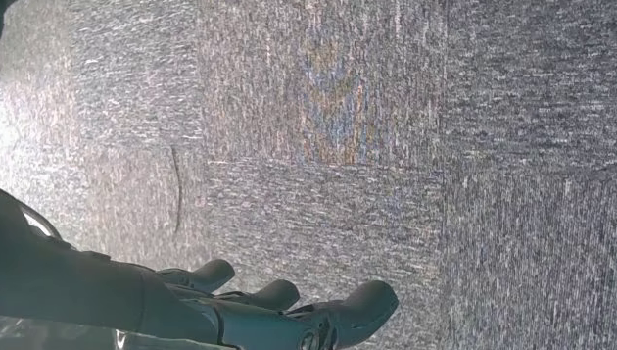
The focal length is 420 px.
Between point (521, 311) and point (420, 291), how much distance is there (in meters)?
0.132

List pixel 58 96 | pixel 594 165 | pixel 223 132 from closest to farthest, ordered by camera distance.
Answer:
pixel 594 165
pixel 223 132
pixel 58 96

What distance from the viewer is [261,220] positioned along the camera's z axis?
0.776 metres

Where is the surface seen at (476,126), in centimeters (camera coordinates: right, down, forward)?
(21.3, -6.1, 55.6)

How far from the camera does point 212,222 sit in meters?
0.847

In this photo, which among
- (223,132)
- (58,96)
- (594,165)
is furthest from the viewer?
(58,96)

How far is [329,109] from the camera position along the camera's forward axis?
0.663 meters

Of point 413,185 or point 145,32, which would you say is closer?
point 413,185

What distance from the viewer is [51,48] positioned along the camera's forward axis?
1065 millimetres

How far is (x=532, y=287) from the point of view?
0.554m

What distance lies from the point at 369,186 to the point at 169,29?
1.655ft

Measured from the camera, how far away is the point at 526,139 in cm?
53.0

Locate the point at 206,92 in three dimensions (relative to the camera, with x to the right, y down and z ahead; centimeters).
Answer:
(-19.6, -15.6, 79.4)

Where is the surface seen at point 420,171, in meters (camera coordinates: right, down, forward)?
(0.156, -0.005, 0.604)

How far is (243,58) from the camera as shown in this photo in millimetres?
733

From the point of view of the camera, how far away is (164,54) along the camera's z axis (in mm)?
839

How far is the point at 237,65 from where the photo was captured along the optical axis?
29.25 inches

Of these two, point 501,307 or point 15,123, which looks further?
point 15,123

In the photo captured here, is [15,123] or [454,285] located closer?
[454,285]

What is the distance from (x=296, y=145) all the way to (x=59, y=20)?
76.2 centimetres

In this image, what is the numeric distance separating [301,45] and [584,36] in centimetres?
36.8

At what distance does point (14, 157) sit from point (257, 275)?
1.021m

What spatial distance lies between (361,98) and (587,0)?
0.918 ft
